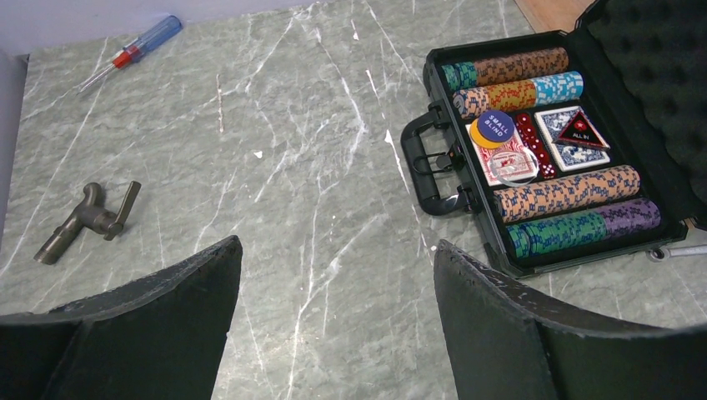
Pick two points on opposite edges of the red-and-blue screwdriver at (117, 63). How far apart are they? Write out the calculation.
True size ~ 18.6 cm
Edge pixels: (78, 92), (179, 19)
Size in the image = sqrt((179 - 78)**2 + (92 - 19)**2) = 125 px
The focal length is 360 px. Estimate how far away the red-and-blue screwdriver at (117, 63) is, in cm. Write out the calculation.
Distance from the camera = focal length * true size / size in the image = 360 * 18.6 / 125 = 53.6 cm
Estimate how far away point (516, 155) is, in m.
0.453
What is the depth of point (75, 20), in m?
0.538
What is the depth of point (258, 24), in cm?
57.8
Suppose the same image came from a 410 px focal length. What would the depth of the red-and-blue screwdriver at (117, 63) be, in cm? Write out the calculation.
Distance from the camera = focal length * true size / size in the image = 410 * 18.6 / 125 = 61.0 cm
